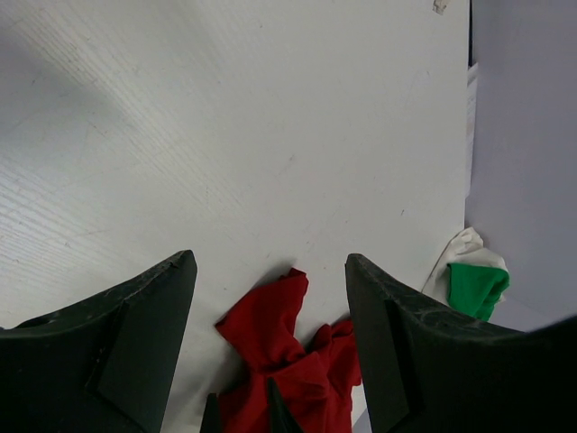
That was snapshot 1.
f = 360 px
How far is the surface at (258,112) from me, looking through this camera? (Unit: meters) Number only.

0.261

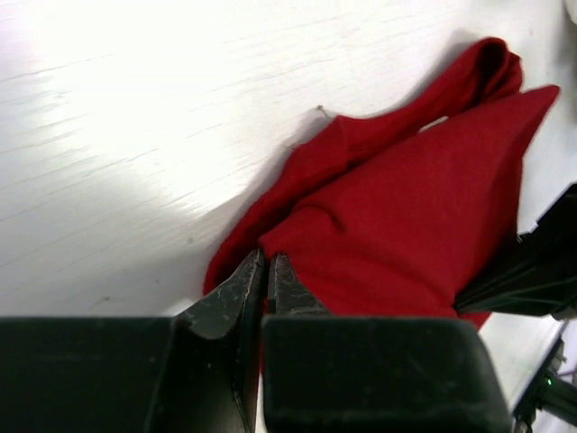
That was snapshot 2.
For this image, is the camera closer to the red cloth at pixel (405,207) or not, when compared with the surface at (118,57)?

No

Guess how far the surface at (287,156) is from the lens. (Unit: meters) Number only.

0.168

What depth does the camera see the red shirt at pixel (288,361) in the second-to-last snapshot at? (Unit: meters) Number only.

0.382

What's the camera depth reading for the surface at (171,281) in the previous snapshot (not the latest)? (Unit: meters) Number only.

0.120

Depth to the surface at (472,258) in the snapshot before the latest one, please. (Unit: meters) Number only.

0.787

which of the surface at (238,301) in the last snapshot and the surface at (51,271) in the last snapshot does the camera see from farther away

surface at (51,271) in the last snapshot

